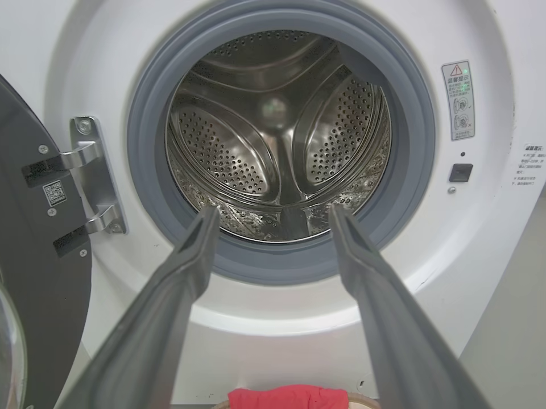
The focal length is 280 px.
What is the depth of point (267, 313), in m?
0.425
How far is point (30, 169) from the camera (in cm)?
23.6
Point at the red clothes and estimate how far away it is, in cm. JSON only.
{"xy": [288, 395], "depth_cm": 41.7}
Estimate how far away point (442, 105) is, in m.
0.291
